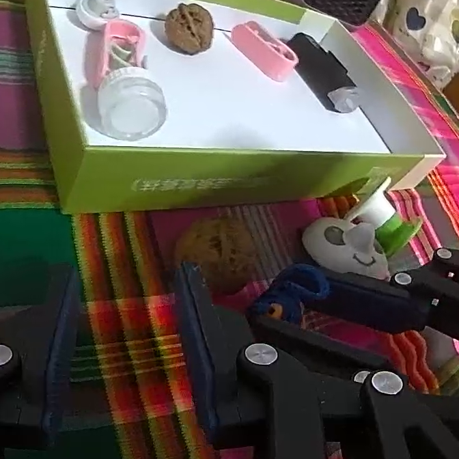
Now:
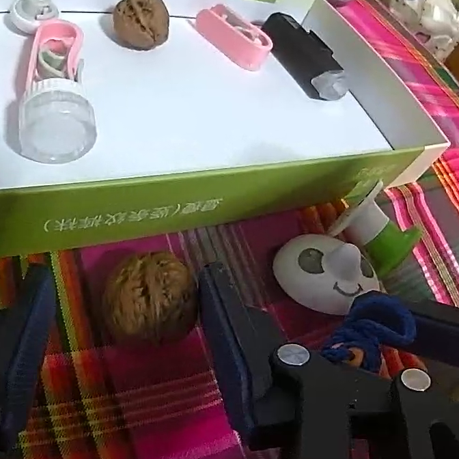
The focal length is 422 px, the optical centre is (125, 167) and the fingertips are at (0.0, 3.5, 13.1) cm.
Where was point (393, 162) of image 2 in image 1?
[398, 164]
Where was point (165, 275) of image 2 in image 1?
[232, 234]
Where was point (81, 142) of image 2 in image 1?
[152, 123]
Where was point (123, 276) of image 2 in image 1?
[197, 232]
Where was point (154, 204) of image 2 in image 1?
[218, 176]
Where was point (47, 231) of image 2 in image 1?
[134, 190]
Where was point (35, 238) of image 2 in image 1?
[125, 195]
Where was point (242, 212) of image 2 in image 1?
[280, 193]
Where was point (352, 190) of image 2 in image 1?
[363, 186]
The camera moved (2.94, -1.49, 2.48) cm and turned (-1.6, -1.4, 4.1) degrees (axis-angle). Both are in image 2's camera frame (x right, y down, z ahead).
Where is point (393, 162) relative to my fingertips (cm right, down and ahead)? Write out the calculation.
In image 1: (398, 164)
Lens distortion: too large to triangulate
Estimated depth ~ 16.7 cm
Right of the camera ~ 12.4 cm
Down from the camera ~ -0.2 cm
Offset = (right, down, depth) - fingertips = (12.4, -0.2, 16.7) - (0.0, 3.5, 13.1) = (12.4, -3.7, 3.6) cm
Is that point where the fingertips would close? no
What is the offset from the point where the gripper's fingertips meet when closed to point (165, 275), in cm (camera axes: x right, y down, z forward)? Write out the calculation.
In image 1: (232, 234)
Lens distortion: small
Without the rotation = (232, 234) rotated by (1.6, 1.4, -4.1) degrees = (247, 214)
Disparity in x = 247 - 165 = 82 px
Pixels from centre = 247 - 125 = 122 px
Depth = (focal length * move right - pixels from centre * move ahead) / disparity = (422 * 2.94 - 122 * 2.48) / 82 = (1240.68 - 302.56) / 82 = 938.12 / 82 = 11.4 cm
Right of the camera = (x - centre x) * depth / focal length = (165 - 125) * 11.4 / 422 = 1.1 cm
Down from the camera = (y - centre y) * depth / focal length = (275 - 167) * 11.4 / 422 = 2.9 cm
Offset = (right, down, depth) - fingertips = (1.1, 2.9, 11.4) - (0.0, 3.5, 13.1) = (1.1, -0.6, -1.7) cm
Is that point where the fingertips would close? yes
